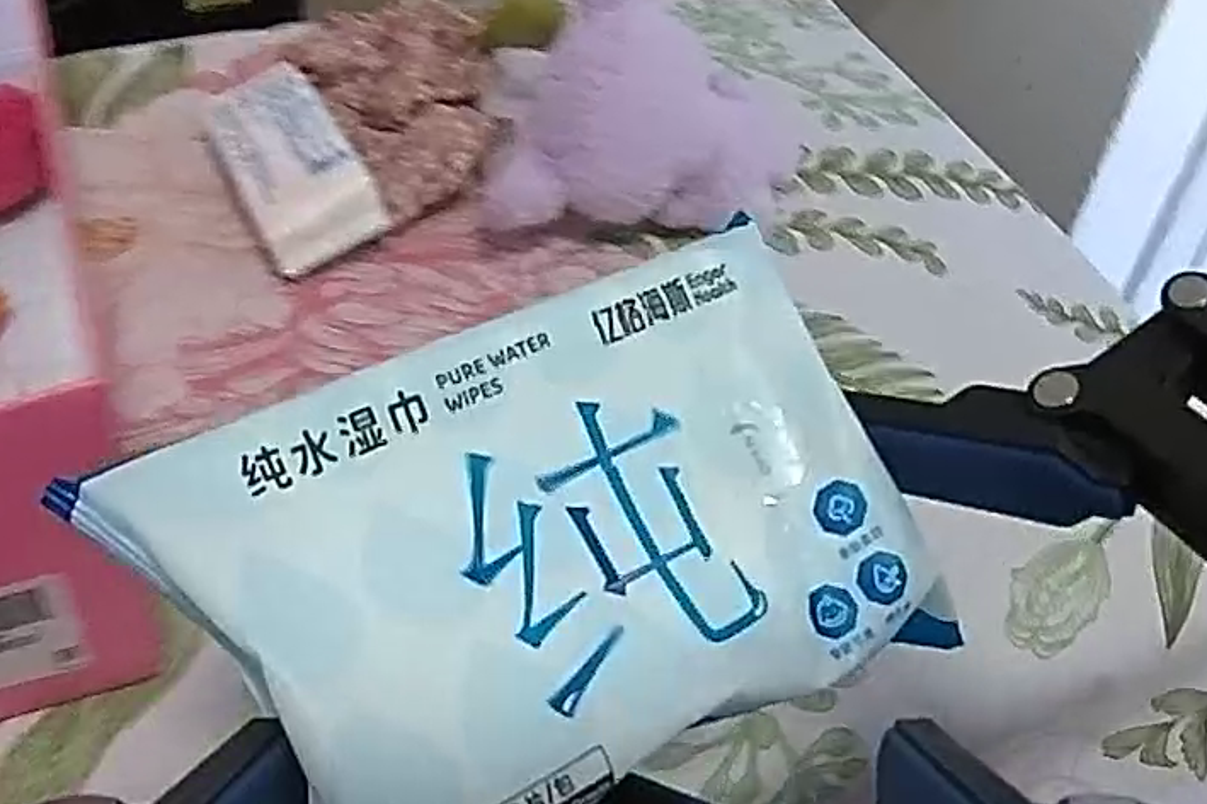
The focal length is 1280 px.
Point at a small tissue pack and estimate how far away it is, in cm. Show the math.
Position in the image: (298, 179)
Endpoints: (235, 199), (347, 141)
Size in the image = sqrt((347 - 235)**2 + (199 - 141)**2) = 126 px
Physical size ~ 4.4 cm
Depth = focal length * physical size / size in the image = 1280 * 4.4 / 126 = 44.7 cm
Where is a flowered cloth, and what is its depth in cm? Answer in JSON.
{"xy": [400, 111], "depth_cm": 45.1}
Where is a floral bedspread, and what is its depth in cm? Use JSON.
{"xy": [996, 230], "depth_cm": 50.6}
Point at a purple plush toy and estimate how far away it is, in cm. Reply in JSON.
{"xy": [639, 145], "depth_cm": 42.5}
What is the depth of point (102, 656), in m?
0.30
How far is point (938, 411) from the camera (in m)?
0.19
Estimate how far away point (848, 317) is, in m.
0.45
